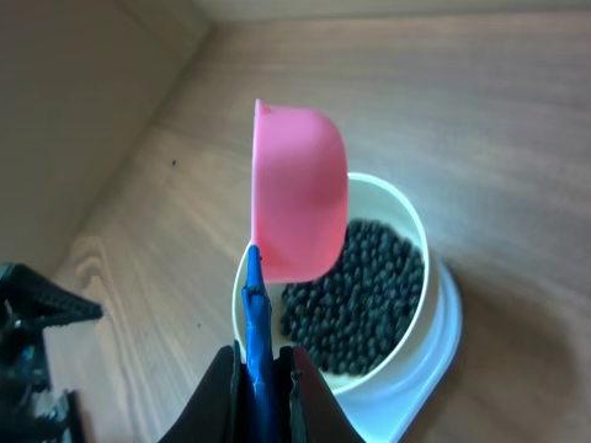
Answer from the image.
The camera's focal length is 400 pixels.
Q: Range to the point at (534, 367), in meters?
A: It's 0.280 m away.
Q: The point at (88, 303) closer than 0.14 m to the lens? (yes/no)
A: No.
